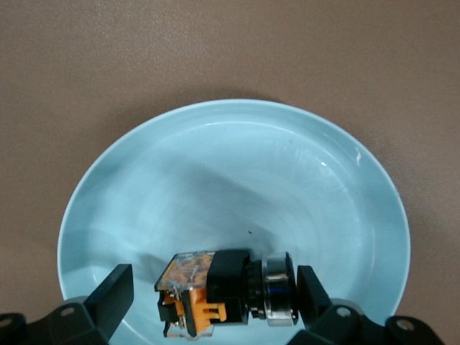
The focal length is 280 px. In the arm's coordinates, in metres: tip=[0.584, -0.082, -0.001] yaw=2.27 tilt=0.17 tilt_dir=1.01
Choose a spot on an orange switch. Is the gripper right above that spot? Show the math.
Orange switch: pixel (226, 292)
Spot straight below the gripper: (214, 280)
Gap right in the image ≈ 0.006 m
Gap up in the image ≈ 0.016 m (measured parallel to the ground, though from here the point appears below the landing spot)
Image right, in the arm's axes = (cos(yaw), sin(yaw)) = (cos(2.27), sin(2.27)) = (-0.644, 0.765)
Image up, in the arm's axes = (-sin(yaw), cos(yaw)) = (-0.765, -0.644)
Move = gap right × image right + gap up × image up = 0.006 × (-0.644, 0.765) + 0.016 × (-0.765, -0.644) = (-0.016, -0.006) m
Target = tip + move = (0.584, -0.082) + (-0.016, -0.006) = (0.568, -0.088) m
Distance to move = √((-0.016)² + (-0.006)²) = 0.017 m
Lined up (within 0.02 m)? 0.017 < 0.02, so yes
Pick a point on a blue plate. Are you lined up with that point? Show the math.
Blue plate: pixel (231, 172)
Spot straight below the gripper: (214, 280)
Gap right in the image ≈ 0.011 m
Gap up in the image ≈ 0.066 m
Image right, in the arm's axes = (cos(yaw), sin(yaw)) = (cos(2.27), sin(2.27)) = (-0.644, 0.765)
Image up, in the arm's axes = (-sin(yaw), cos(yaw)) = (-0.765, -0.644)
Move = gap right × image right + gap up × image up = 0.011 × (-0.644, 0.765) + 0.066 × (-0.765, -0.644) = (-0.058, -0.034) m
Target = tip + move = (0.584, -0.082) + (-0.058, -0.034) = (0.526, -0.116) m
Distance to move = √((-0.058)² + (-0.034)²) = 0.067 m
Lined up (within 0.02 m)? 0.067 ≥ 0.02, so no
